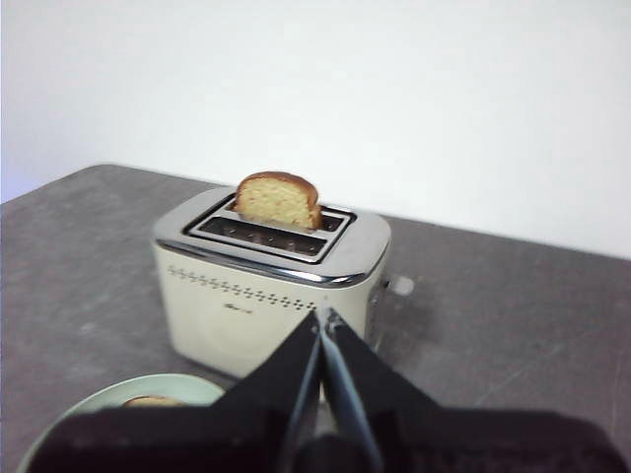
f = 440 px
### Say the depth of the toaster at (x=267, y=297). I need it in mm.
approx. 424 mm

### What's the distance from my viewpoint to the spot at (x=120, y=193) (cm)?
approx. 96.1 cm

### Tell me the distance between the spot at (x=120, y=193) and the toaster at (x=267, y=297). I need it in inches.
approx. 26.6 in

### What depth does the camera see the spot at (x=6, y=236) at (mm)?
approx. 798 mm

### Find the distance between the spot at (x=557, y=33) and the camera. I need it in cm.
approx. 63.9 cm

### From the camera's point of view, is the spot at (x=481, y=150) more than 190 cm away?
nope

